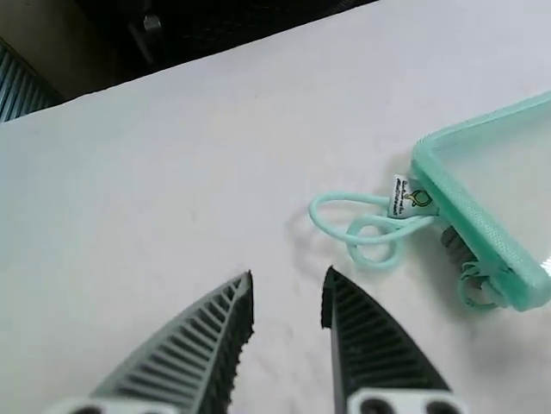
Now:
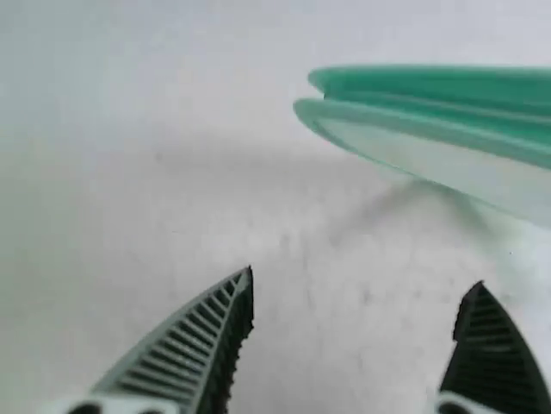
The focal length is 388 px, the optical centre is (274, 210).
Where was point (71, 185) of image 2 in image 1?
[110, 256]
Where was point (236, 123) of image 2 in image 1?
[273, 163]
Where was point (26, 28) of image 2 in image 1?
[78, 130]
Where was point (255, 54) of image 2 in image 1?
[285, 99]
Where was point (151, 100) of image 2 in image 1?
[187, 161]
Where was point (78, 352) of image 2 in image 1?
out of view
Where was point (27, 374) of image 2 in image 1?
out of view
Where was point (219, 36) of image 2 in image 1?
[249, 94]
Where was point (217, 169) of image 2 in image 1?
[257, 211]
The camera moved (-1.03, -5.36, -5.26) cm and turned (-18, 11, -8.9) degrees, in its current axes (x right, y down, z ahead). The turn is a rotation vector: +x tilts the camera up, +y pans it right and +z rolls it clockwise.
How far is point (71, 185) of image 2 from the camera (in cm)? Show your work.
Same point in image 1: (110, 256)
Lens distortion: small
With the camera's turn undone = (110, 256) rotated by (18, -11, 8.9) degrees = (12, 95)
Shift in y = 95 - 185 = -90 px
Pixels from centre = 95 - 210 = -115 px
Depth = (focal length * move down - pixels from centre * move ahead) / shift = (388 * (-5.36) - (-115) * (-5.26)) / (-90) = (-2079.68 - 604.9) / (-90) = -2684.58 / (-90) = 29.8 cm
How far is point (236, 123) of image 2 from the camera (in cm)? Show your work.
Same point in image 1: (273, 163)
Lens distortion: small
With the camera's turn undone = (273, 163) rotated by (18, -11, 8.9) degrees = (212, 22)
Shift in y = 22 - 123 = -101 px
Pixels from centre = 22 - 210 = -188 px
Depth = (focal length * move down - pixels from centre * move ahead) / shift = (388 * (-5.36) - (-188) * (-5.26)) / (-101) = (-2079.68 - 988.88) / (-101) = -3068.56 / (-101) = 30.4 cm
